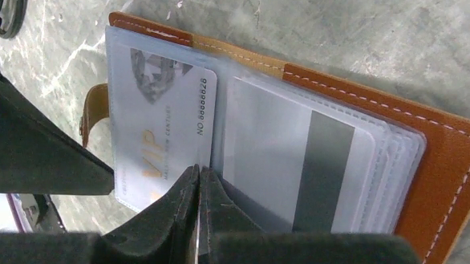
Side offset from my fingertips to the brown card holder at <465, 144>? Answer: 6 centimetres to the right.
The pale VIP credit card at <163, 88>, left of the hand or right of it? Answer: Left.
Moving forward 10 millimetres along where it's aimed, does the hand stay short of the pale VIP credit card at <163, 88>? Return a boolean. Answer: True
